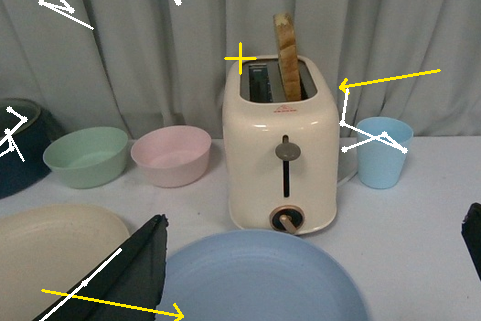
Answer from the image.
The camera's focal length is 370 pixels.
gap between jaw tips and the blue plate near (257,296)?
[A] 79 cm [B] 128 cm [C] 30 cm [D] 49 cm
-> [C]
